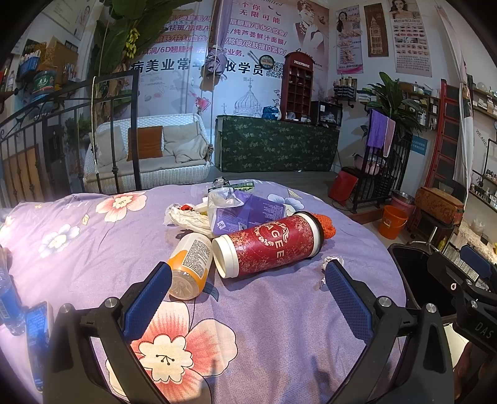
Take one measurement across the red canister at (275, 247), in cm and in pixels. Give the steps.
True span ~ 7.0 cm
Edge pixels: (268, 222), (280, 266)
Span in pixels = sqrt((280 - 268)**2 + (266 - 222)**2) = 46 px
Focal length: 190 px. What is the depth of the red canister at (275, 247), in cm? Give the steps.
Distance = focal length * true span / span in pixels = 190 * 7.0 / 46 = 28.9 cm
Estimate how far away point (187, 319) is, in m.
0.204
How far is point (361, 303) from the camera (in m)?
0.066
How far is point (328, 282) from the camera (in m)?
0.102
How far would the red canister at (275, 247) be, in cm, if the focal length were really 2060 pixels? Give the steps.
Distance = focal length * true span / span in pixels = 2060 * 7.0 / 46 = 313.5 cm
